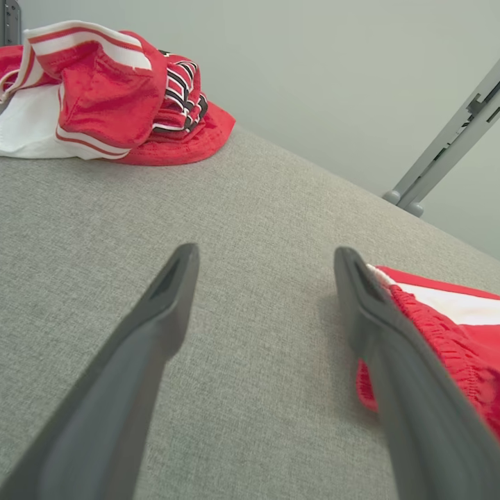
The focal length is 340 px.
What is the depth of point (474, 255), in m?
0.450
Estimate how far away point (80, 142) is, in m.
0.235
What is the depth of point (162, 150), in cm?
29.6
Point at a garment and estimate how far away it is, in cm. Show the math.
Pixel: (109, 103)
Opposite edges: (89, 158), (97, 25)
Apparent size = √((97 - 89)² + (158 - 25)²) = 133 px
Actual size ≈ 8.8 cm
Depth = focal length · actual size / apparent size = 340 · 8.8 / 133 = 22.5 cm
